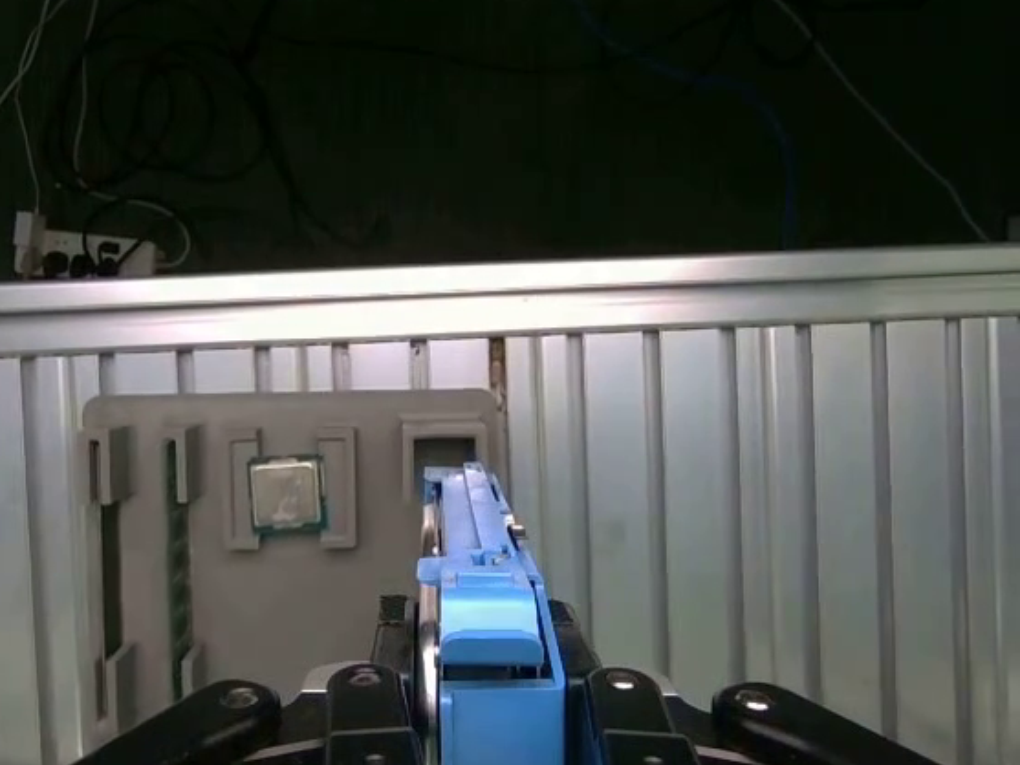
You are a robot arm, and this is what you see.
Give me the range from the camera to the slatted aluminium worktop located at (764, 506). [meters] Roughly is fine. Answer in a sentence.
In this image, the depth of the slatted aluminium worktop located at (764, 506) is roughly 0.37 m.
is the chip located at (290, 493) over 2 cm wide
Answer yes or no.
yes
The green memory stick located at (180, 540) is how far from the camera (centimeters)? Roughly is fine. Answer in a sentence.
The green memory stick located at (180, 540) sits 35 cm from the camera.
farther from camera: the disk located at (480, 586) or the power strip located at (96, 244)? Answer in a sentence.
Between the disk located at (480, 586) and the power strip located at (96, 244), the one lying at greater depth is the power strip.
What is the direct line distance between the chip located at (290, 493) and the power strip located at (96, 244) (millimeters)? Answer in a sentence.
The vector from the chip located at (290, 493) to the power strip located at (96, 244) has a length of 958 mm.
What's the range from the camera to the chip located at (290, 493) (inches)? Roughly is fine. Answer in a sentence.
In camera coordinates, the chip located at (290, 493) has a depth of 14 in.
